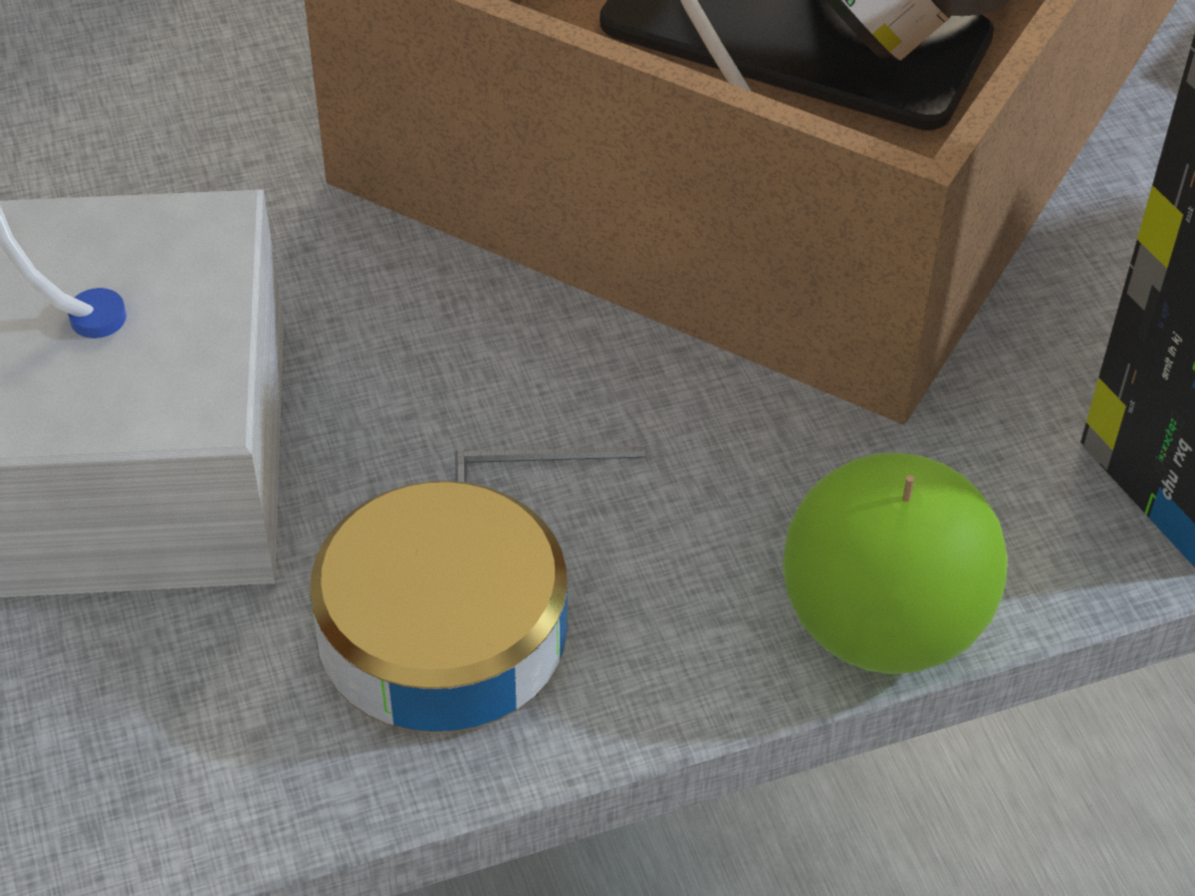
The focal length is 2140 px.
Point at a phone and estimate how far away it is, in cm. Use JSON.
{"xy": [816, 53], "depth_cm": 91.4}
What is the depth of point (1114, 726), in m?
1.727
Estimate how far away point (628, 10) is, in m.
0.932
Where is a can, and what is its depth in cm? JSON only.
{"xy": [440, 605], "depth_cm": 69.5}
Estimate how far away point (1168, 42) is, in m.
0.938
